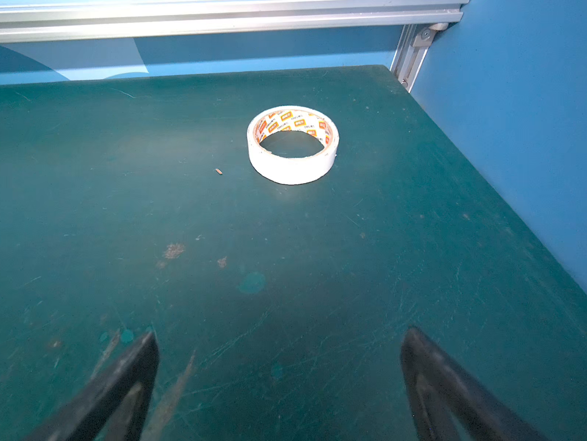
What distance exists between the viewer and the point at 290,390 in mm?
150

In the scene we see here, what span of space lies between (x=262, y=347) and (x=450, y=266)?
15.2 centimetres

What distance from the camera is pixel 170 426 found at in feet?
0.444

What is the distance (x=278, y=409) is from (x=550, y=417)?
5.86 inches

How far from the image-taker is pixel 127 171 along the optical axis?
23.6 centimetres

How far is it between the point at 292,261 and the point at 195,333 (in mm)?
82

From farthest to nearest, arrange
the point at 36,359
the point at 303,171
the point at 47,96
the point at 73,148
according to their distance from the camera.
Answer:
the point at 47,96
the point at 73,148
the point at 303,171
the point at 36,359

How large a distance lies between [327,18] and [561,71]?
0.769 feet

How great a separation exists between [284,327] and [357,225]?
10.0 centimetres

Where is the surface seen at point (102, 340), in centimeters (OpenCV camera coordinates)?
(-12.3, 7.2, 15.4)

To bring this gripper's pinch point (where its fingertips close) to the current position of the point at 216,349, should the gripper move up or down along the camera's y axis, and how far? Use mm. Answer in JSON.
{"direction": "down", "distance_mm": 31}

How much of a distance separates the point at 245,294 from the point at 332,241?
80 mm

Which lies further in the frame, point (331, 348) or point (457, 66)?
point (457, 66)

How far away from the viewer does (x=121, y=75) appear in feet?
1.129

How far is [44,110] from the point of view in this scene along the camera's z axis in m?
0.282

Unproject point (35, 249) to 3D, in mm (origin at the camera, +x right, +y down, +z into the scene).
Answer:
(-206, 22, 182)

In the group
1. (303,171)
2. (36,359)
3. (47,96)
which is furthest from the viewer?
(47,96)

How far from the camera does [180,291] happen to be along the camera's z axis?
0.175 meters

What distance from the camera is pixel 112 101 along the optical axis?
30.1 centimetres

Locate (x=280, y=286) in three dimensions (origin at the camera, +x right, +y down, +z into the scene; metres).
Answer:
(-0.010, 0.044, 0.184)

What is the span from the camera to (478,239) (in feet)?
0.722

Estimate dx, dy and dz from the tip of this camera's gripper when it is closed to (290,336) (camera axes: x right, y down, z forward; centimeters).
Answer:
(0.6, 2.6, 6.9)

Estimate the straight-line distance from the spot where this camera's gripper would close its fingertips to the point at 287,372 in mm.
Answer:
71

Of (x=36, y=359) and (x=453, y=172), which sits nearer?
(x=36, y=359)

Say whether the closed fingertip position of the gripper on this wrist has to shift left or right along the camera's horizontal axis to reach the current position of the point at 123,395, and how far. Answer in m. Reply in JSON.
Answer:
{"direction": "left", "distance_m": 0.044}

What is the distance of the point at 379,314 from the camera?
7.05 inches

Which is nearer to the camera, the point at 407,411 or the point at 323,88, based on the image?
the point at 407,411
